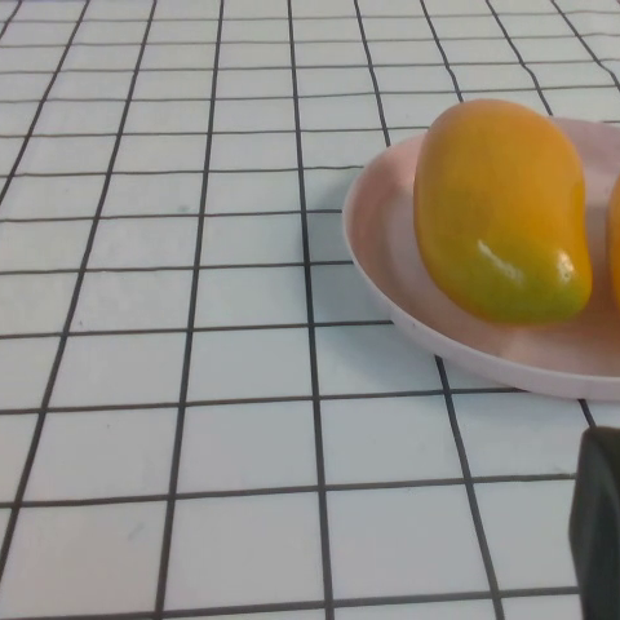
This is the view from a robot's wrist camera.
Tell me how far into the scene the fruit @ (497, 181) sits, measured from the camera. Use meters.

Roughly 0.289 m

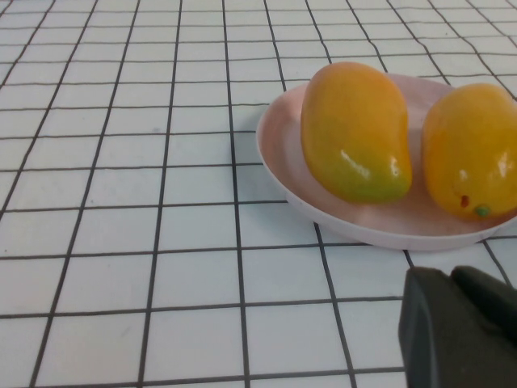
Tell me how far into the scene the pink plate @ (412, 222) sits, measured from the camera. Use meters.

Roughly 0.301 m

